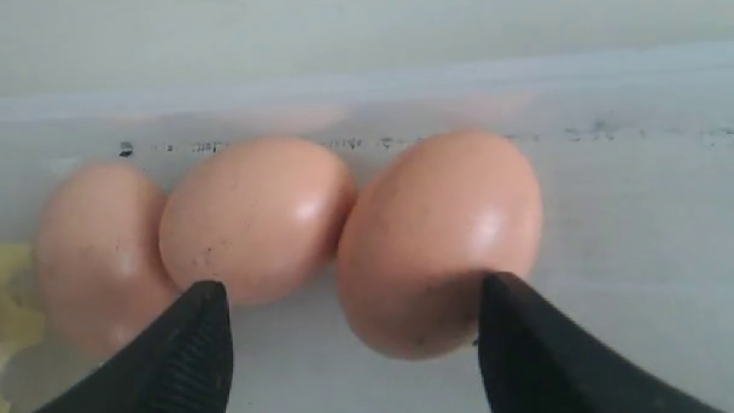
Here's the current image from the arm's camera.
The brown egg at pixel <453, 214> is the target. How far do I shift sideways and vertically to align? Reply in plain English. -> 0.021 m to the right and 0.019 m up, then it's aligned.
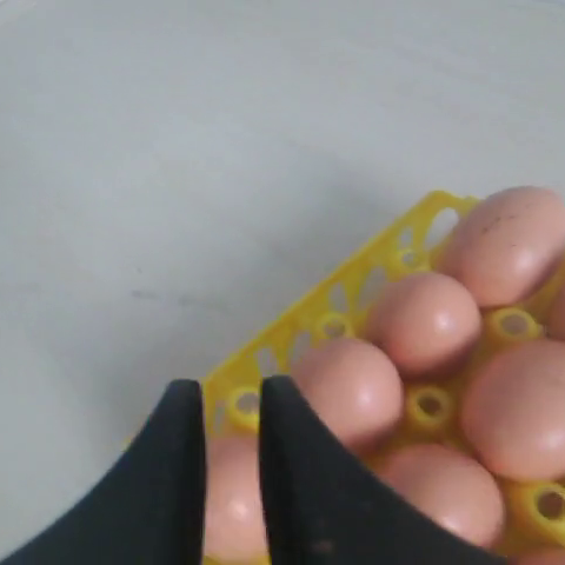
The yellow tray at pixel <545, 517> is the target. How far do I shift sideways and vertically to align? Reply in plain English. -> 0.100 m to the right and 0.067 m down, then it's aligned.
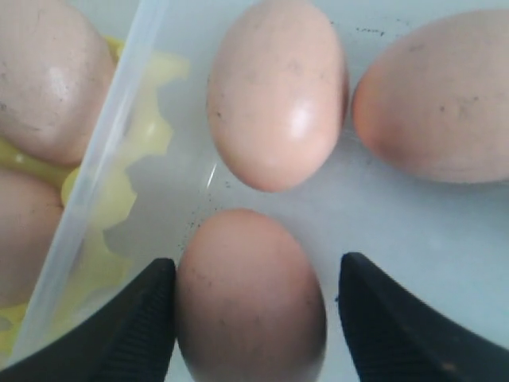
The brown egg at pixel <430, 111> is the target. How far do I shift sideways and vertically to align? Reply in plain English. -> 0.039 m to the right and 0.056 m up, then it's aligned.
